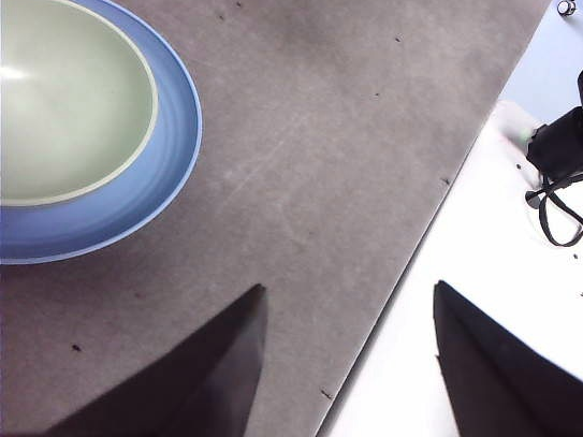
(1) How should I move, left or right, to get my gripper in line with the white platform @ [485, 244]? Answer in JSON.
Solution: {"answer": "right"}
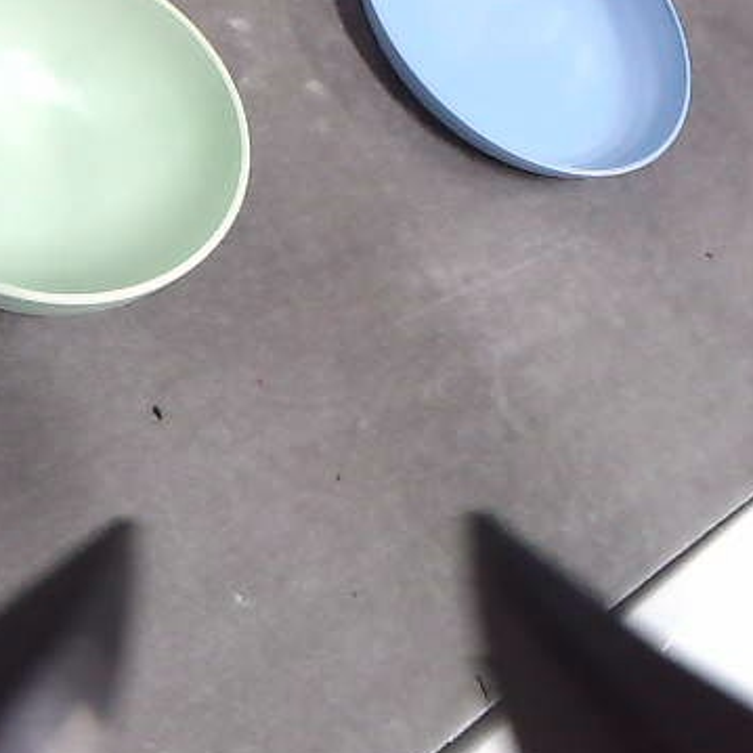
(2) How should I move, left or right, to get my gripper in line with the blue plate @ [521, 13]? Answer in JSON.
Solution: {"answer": "right"}
